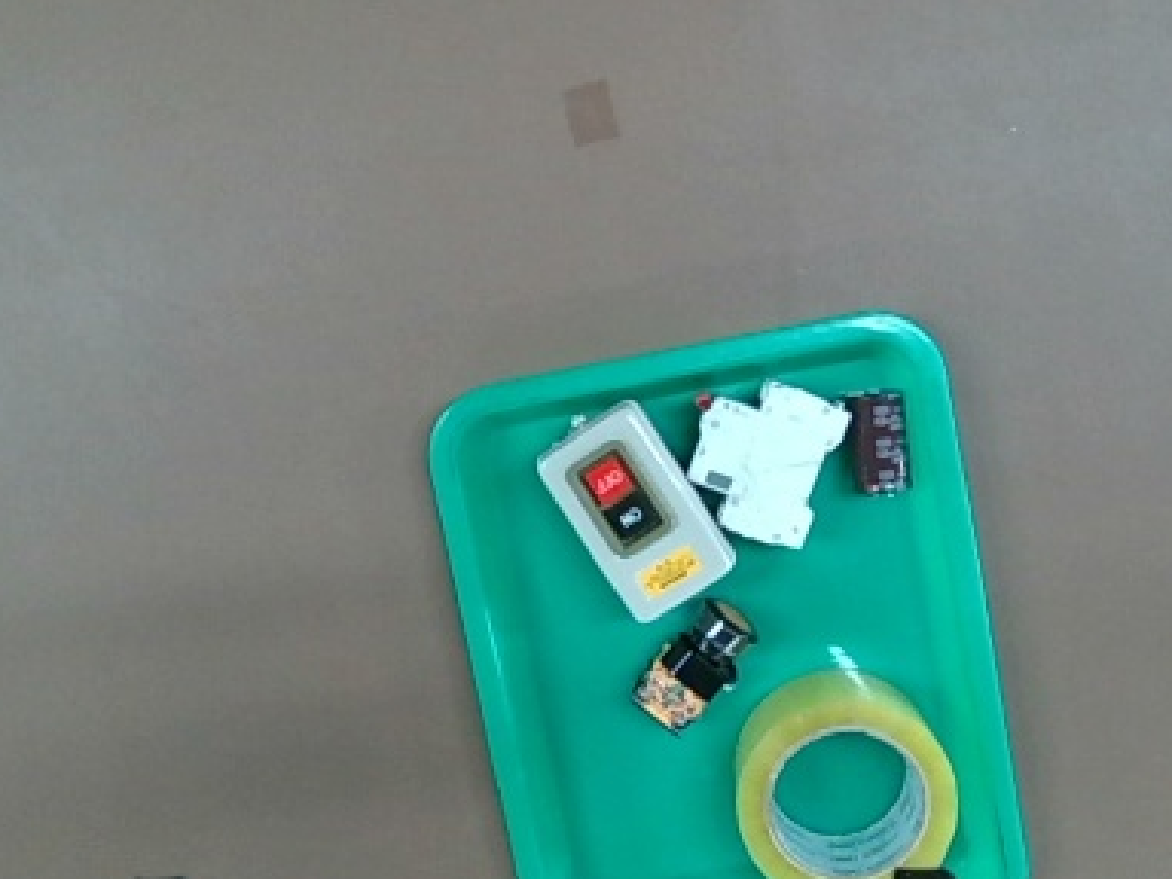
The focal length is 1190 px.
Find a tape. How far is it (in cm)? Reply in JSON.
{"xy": [767, 850], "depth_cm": 59.4}
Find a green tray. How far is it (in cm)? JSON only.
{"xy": [553, 712], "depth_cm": 63.8}
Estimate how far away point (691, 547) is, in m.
0.576
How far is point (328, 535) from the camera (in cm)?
63.2
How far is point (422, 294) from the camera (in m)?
0.614
